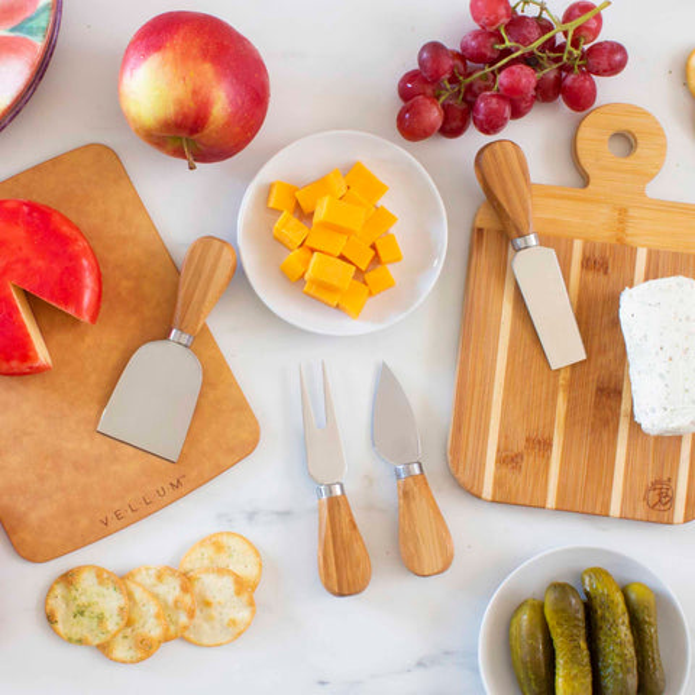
> How big is the cheese fork located at (332, 501) along its longest side? (in inches)
It comes to about 5.0 in.
> Looking at the picture, what's the actual width of the whole red apple located at (193, 87)? (in inches)
Best guess: 3.2 in.
> How wide is the orange cheese cube located at (339, 215) from the gripper's point of view? (in inches)
0.6 in wide.
> More than 0.3 in wide: is that true of the cheese spreader knife located at (530, 254)?
yes
> In the real world, how wide is the white ceramic bowl located at (398, 200)? (in inches)
Around 4.6 in across.
